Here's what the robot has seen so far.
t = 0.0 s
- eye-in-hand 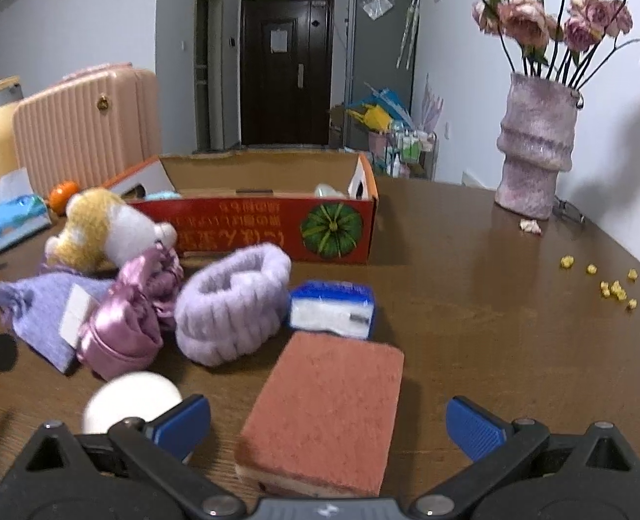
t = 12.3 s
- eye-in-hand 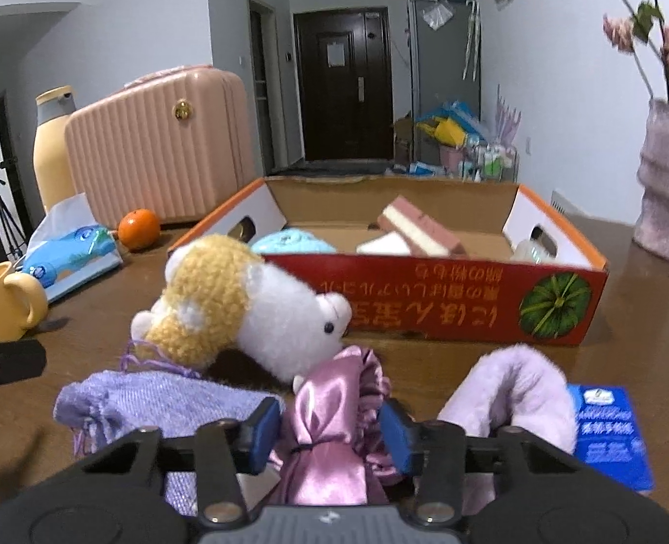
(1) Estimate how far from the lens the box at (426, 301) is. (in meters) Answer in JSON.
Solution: {"result_m": 0.239}
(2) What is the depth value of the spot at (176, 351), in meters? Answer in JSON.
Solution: {"result_m": 0.195}
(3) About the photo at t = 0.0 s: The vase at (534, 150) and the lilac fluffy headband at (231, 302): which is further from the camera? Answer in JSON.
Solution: {"result": "vase"}
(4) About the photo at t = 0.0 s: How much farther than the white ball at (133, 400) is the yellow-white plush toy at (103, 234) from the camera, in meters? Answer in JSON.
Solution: {"result_m": 0.122}
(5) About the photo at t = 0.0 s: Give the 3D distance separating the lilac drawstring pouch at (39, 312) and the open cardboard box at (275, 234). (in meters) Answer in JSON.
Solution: {"result_m": 0.228}
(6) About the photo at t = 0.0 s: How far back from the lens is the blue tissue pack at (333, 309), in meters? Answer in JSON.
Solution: {"result_m": 0.219}
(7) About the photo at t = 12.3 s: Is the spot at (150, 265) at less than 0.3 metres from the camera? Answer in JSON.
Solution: {"result": false}
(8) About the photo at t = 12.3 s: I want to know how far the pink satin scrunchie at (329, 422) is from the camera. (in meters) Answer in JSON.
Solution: {"result_m": 0.120}
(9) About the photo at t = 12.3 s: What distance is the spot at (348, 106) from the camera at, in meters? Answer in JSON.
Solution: {"result_m": 4.365}
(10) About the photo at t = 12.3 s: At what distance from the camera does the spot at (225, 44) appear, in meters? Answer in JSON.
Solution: {"result_m": 2.451}
